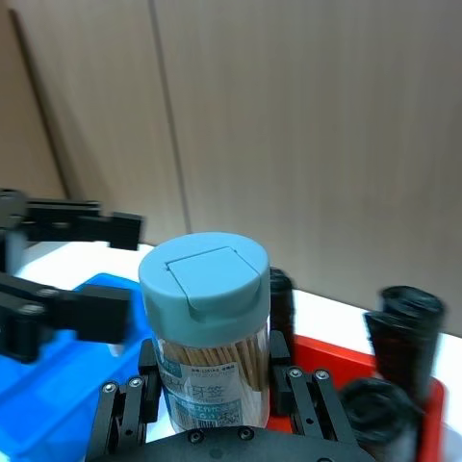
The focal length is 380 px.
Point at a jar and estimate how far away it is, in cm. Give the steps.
Pixel: (204, 281)
Endpoints: (155, 334), (265, 328)
Apparent span = sqrt((265 - 155)**2 + (334 - 328)**2) = 110 px
Real span ~ 3.7 cm
Distance = focal length * real span / apparent span = 380 * 3.7 / 110 = 12.8 cm
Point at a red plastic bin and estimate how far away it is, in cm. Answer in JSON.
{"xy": [347, 365], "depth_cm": 36.7}
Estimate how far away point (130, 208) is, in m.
0.771
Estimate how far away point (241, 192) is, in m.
0.574
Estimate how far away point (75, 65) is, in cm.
68.9
